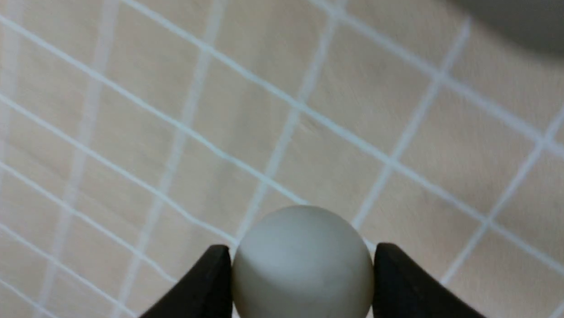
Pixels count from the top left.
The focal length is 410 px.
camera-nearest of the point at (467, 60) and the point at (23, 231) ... point at (467, 60)
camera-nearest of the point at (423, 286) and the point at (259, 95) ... point at (423, 286)
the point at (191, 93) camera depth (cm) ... 20.0
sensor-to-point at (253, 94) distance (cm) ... 19.3
